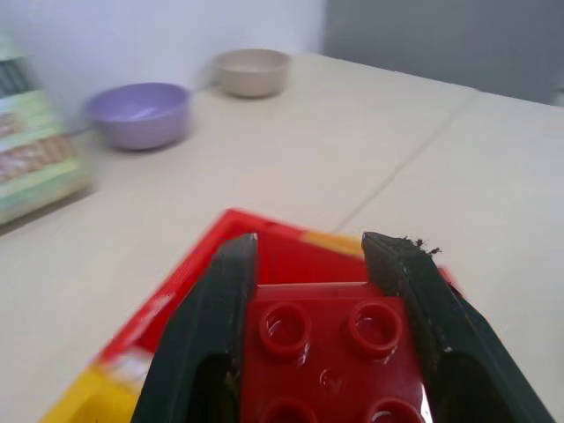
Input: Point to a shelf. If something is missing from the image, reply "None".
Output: None
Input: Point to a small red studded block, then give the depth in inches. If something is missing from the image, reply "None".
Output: (330,349), 2.6 inches
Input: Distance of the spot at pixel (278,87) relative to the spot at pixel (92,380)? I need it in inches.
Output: 22.0 inches
